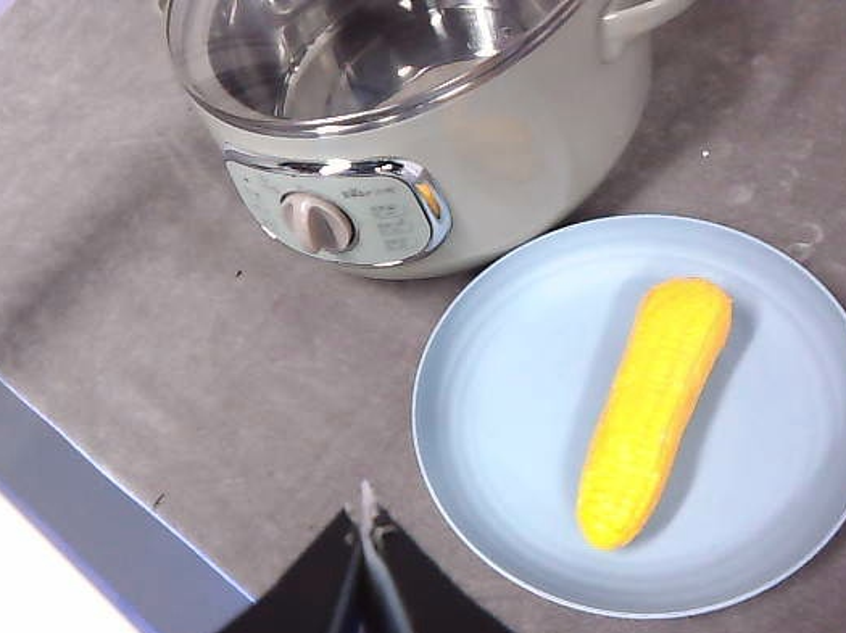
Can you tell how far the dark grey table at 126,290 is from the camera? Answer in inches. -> 20.0 inches.
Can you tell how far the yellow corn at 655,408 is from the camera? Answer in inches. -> 12.3 inches.
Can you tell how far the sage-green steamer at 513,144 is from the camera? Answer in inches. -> 13.0 inches.
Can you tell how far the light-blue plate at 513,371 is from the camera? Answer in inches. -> 15.0 inches.
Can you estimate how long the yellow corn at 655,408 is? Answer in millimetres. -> 131 millimetres.
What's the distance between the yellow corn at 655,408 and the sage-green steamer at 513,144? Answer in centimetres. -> 13.3 centimetres.
